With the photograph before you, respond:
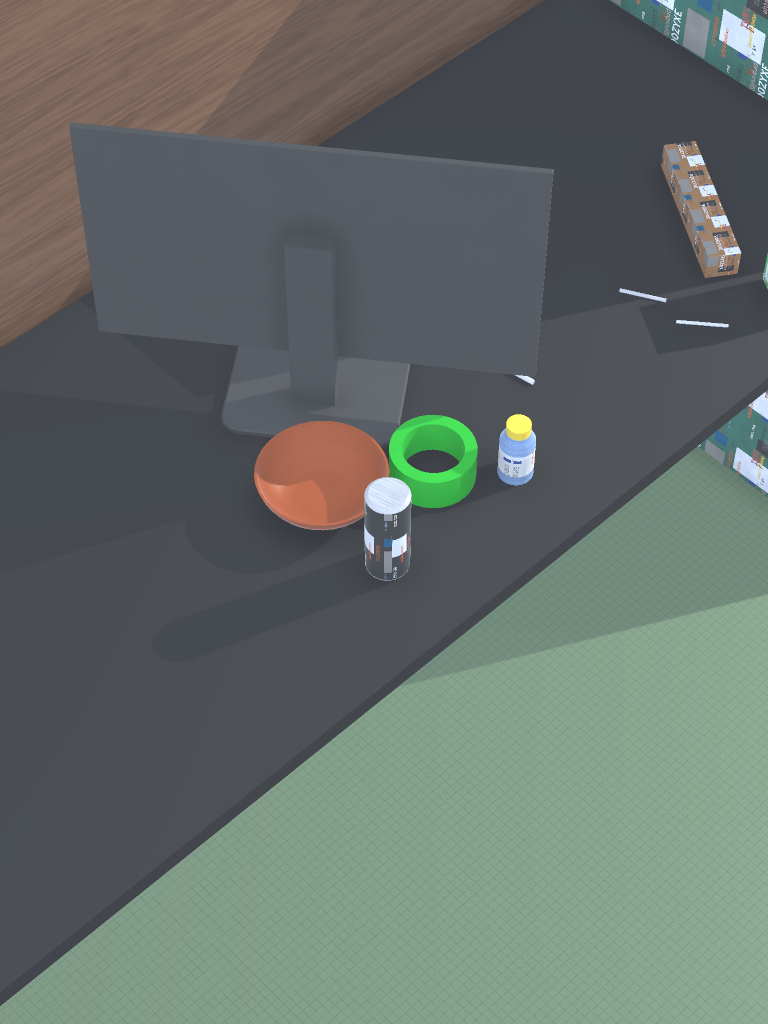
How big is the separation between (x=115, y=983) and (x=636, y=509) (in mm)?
1162

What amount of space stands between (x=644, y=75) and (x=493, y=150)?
10.60 inches

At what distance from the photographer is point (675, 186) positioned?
292.4 centimetres

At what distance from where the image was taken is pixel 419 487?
2587 millimetres

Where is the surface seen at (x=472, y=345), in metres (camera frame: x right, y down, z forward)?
(0.106, -0.200, 2.617)

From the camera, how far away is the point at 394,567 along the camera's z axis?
2524mm

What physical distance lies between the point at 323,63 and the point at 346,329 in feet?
1.606

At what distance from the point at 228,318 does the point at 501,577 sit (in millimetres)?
459

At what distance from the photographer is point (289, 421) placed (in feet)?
8.806

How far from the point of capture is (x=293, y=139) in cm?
298.2

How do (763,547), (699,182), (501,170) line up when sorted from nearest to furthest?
(501,170)
(699,182)
(763,547)

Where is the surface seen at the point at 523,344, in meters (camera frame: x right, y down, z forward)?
(0.167, -0.200, 2.604)

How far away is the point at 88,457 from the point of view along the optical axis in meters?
2.661

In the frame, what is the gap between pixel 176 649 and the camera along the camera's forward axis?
8.157 feet

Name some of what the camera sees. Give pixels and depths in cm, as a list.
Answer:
- can [387,528]: 246.4 cm
- monitor [314,266]: 251.0 cm

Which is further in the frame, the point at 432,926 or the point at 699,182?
the point at 432,926

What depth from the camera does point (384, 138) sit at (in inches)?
118.67

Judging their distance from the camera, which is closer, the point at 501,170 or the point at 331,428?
the point at 501,170
